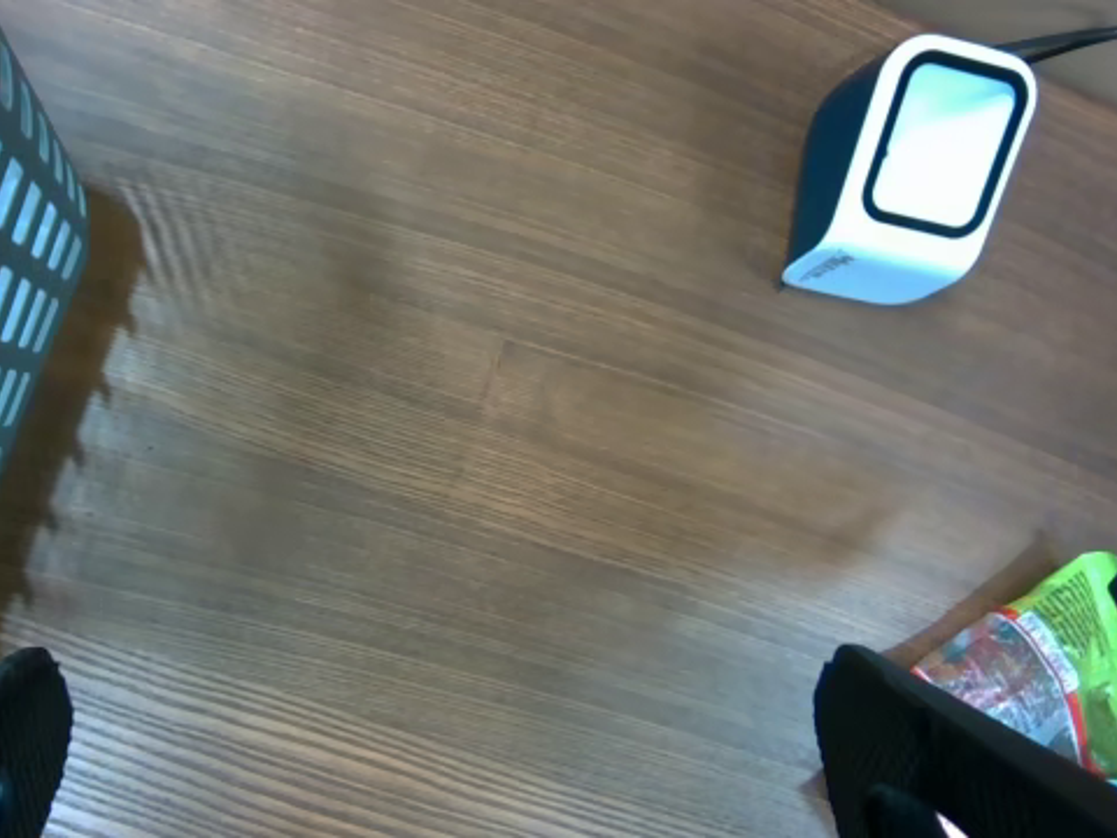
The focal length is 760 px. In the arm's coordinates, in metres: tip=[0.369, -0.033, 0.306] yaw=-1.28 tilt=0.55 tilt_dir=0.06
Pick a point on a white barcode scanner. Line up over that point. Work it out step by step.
White barcode scanner: pixel (918, 131)
Spot straight below the gripper: (361, 525)
Error right in the picture: about 0.276 m
Error up in the picture: about 0.206 m
Picture right, in the arm's axes = (cos(yaw), sin(yaw)) = (cos(-1.28), sin(-1.28)) = (0.287, -0.958)
Picture up, in the arm's axes = (-sin(yaw), cos(yaw)) = (0.958, 0.287)
Move = error right * picture right + error up * picture up = 0.276 * (0.287, -0.958) + 0.206 * (0.958, 0.287) = (0.277, -0.205) m
Target = tip + move = (0.369, -0.033) + (0.277, -0.205) = (0.646, -0.238) m
Distance to move = sqrt(0.277^2 + (-0.205)^2) = 0.345 m
Lined up before moving (within 0.02 m)? 0.345 >= 0.02, so no
